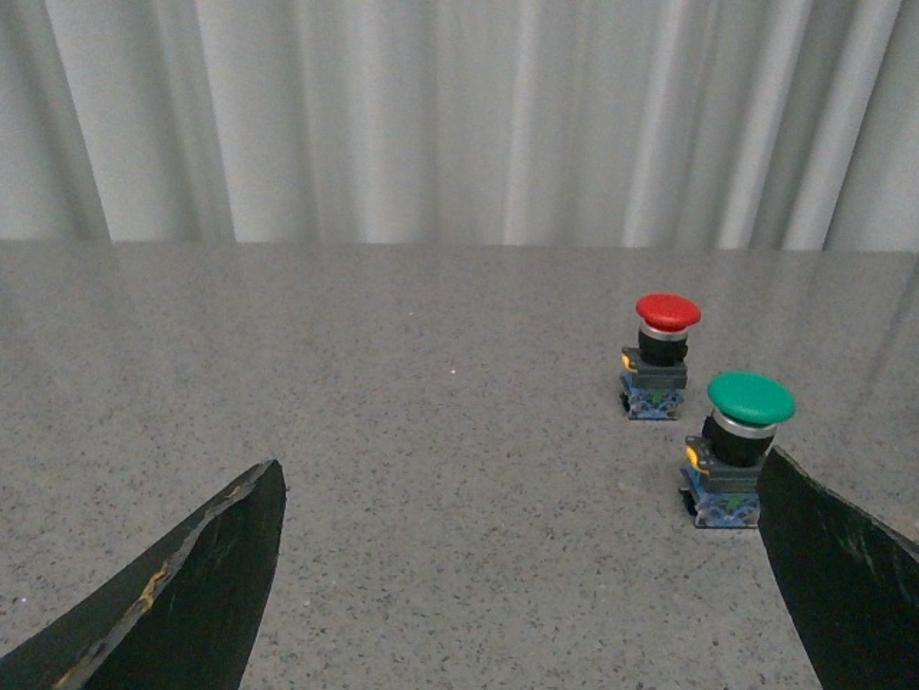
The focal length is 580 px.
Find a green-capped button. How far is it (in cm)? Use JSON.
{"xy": [751, 398], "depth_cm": 26.6}
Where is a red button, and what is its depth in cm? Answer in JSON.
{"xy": [665, 312], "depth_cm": 34.3}
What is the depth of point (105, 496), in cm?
31.0
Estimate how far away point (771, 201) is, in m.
0.667
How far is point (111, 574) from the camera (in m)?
0.266
